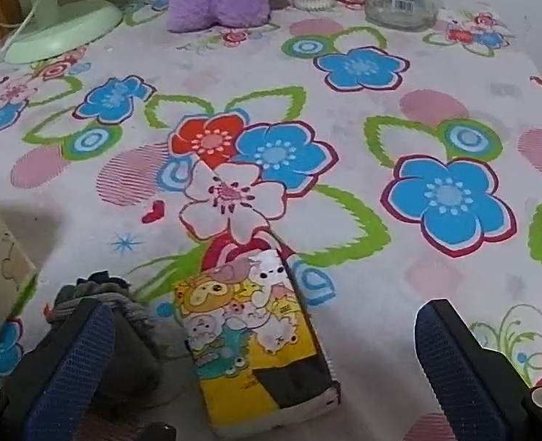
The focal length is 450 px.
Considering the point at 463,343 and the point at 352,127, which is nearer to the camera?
the point at 463,343

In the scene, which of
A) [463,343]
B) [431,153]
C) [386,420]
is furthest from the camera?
[431,153]

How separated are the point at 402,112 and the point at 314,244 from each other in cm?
14.6

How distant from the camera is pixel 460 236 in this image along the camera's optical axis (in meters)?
0.233

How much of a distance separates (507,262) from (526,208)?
0.049 metres

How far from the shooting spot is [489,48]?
1.320 feet

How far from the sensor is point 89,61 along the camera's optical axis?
452 millimetres

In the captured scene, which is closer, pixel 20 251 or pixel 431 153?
pixel 20 251

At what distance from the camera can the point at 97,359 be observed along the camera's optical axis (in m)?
0.103

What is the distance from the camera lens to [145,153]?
0.312m

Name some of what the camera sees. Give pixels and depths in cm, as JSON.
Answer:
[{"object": "tabletop", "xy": [414, 93], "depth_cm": 34.1}]

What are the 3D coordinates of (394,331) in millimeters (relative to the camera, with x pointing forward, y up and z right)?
(197, -51, 56)

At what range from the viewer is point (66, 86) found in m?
0.412

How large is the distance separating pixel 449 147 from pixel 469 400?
9.34 inches

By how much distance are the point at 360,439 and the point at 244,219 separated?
0.137 meters

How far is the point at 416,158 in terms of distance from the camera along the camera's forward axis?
0.283 metres

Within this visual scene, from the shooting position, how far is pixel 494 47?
15.93 inches

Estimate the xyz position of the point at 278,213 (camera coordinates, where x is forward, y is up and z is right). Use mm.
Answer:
(258, 4, 4)
